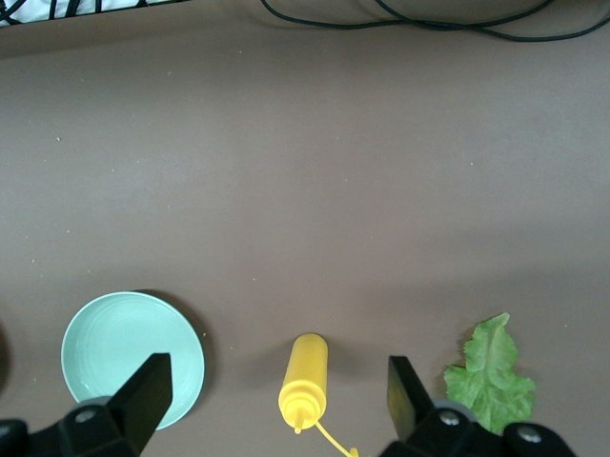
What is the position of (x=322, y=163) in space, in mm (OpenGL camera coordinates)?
(19, 86, -475)

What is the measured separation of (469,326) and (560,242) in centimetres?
15.8

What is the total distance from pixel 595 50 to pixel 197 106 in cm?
49.5

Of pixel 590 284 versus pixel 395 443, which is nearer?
pixel 395 443

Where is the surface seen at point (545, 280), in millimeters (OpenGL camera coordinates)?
(308, -65, -473)

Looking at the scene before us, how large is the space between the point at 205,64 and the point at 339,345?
409mm

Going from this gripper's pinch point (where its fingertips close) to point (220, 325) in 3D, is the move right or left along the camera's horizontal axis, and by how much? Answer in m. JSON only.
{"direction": "left", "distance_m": 0.108}

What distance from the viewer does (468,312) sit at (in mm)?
483

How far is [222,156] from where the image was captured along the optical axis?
48.2 cm

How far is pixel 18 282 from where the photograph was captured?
1.697ft

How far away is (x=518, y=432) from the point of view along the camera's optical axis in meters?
0.096

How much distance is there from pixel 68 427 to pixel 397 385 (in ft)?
0.336

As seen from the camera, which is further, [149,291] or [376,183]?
[149,291]

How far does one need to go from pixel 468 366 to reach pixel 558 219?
22.0 cm

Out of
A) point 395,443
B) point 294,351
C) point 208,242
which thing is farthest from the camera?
point 208,242

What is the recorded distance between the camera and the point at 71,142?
492 mm

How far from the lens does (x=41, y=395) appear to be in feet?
1.747

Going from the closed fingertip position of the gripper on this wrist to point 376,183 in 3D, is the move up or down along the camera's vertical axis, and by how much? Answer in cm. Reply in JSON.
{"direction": "up", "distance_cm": 12.0}

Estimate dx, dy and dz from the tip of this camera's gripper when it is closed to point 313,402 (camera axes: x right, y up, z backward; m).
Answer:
(0.016, -0.105, -0.189)

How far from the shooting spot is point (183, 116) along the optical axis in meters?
0.480

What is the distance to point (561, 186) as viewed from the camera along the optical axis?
0.460m

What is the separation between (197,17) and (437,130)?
338 mm

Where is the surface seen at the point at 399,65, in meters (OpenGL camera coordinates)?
(0.115, 0.206, -0.458)

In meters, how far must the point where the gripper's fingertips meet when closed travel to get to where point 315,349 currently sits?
0.297

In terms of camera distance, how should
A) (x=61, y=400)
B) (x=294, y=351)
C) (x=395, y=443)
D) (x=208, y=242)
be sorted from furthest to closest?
1. (x=61, y=400)
2. (x=208, y=242)
3. (x=294, y=351)
4. (x=395, y=443)

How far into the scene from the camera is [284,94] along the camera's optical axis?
47.0cm

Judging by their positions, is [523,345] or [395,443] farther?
[523,345]
